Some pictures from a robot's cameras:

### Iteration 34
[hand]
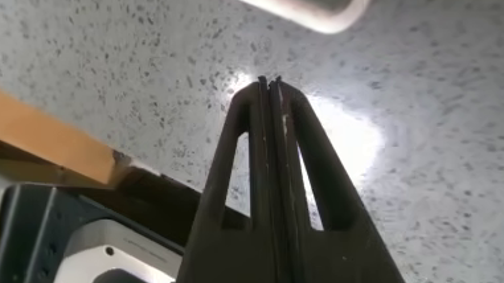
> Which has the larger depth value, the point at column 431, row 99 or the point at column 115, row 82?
The point at column 115, row 82

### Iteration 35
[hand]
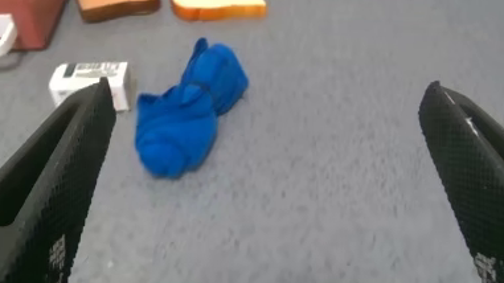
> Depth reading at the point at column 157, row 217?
37.6 centimetres
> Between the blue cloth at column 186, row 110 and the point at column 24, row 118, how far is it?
19.6 centimetres
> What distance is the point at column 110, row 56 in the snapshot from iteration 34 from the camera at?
26.3 centimetres
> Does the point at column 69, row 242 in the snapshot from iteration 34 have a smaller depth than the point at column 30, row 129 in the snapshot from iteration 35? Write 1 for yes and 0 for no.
1
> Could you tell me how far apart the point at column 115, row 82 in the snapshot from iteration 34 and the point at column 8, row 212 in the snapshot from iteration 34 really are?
18.0 centimetres
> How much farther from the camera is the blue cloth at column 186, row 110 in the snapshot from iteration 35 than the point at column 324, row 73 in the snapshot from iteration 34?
16.4 centimetres
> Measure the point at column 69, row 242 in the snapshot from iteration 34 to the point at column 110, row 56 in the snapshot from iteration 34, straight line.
19.5 centimetres
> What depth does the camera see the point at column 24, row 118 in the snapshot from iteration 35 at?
45.6 centimetres
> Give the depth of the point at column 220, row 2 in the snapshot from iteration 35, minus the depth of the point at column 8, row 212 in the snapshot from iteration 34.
24.8 centimetres
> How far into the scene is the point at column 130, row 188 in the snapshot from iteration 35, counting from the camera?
39.6 centimetres
